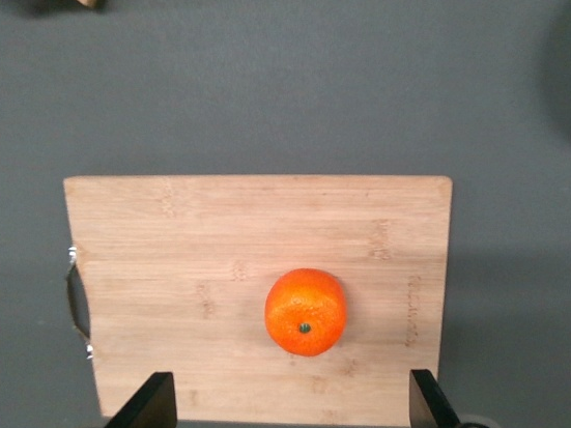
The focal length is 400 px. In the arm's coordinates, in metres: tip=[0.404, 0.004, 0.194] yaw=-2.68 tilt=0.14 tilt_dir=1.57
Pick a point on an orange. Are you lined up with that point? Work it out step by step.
Orange: at (306, 303)
Where the gripper would land: (318, 281)
Offset right in the picture ≈ -0.008 m
Offset up in the picture ≈ -0.012 m
Picture right, in the arm's axes = (cos(yaw), sin(yaw)) = (cos(-2.68), sin(-2.68)) = (-0.895, -0.445)
Picture up, in the arm's axes = (-sin(yaw), cos(yaw)) = (0.445, -0.895)
Move = offset right × picture right + offset up × picture up = -0.008 × (-0.895, -0.445) + (-0.012) × (0.445, -0.895) = (0.002, 0.014) m
Target = tip + move = (0.404, 0.004) + (0.002, 0.014) = (0.406, 0.018) m
Length of the move = √(0.002² + 0.014²) = 0.014 m
Lined up (within 0.02 m)? 0.014 < 0.02, so yes
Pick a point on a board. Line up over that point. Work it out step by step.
Board: at (183, 255)
Where the gripper would land: (318, 281)
Offset right in the picture ≈ -0.122 m
Offset up in the picture ≈ 0.014 m
Picture right, in the arm's axes = (cos(yaw), sin(yaw)) = (cos(-2.68), sin(-2.68)) = (-0.895, -0.445)
Picture up, in the arm's axes = (-sin(yaw), cos(yaw)) = (0.445, -0.895)
Move = offset right × picture right + offset up × picture up = -0.122 × (-0.895, -0.445) + 0.014 × (0.445, -0.895) = (0.115, 0.042) m
Target = tip + move = (0.404, 0.004) + (0.115, 0.042) = (0.519, 0.046) m
Length of the move = √(0.115² + 0.042²) = 0.122 m
Lined up before the move (within 0.02 m)? 0.122 ≥ 0.02, so no
